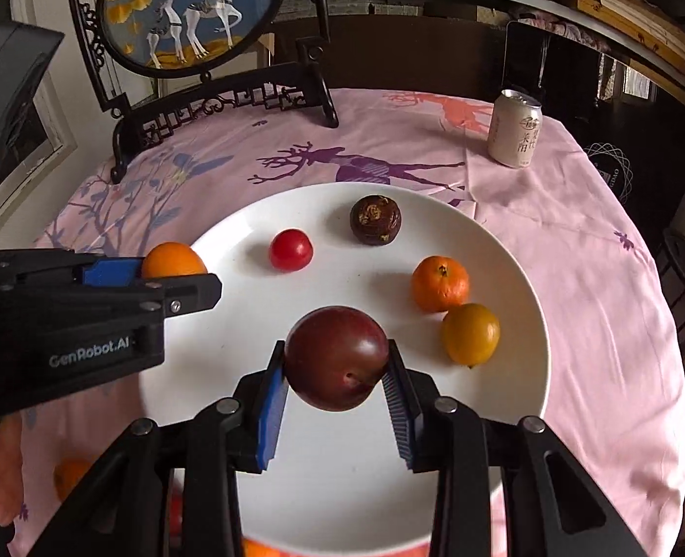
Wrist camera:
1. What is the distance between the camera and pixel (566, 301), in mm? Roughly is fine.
194
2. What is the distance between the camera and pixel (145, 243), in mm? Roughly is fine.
268
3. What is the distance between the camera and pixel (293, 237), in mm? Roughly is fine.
209
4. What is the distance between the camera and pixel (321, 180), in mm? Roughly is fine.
300
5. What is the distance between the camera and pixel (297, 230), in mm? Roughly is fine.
212
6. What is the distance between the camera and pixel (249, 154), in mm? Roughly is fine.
355
